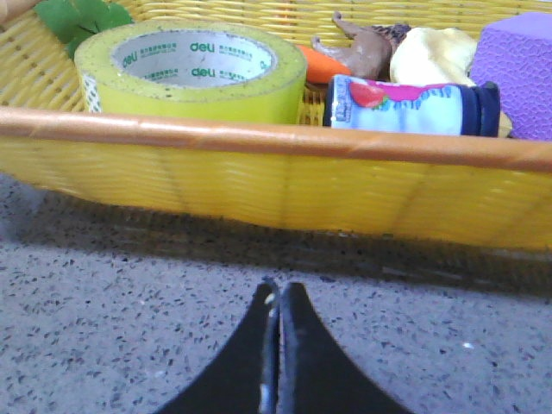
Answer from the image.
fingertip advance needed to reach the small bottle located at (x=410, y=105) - 4 inches
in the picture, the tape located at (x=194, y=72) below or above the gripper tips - above
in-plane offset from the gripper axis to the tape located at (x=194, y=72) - 2 inches left, 2 inches up
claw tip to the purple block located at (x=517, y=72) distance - 8 inches
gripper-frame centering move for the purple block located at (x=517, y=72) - 5 inches right, 2 inches up
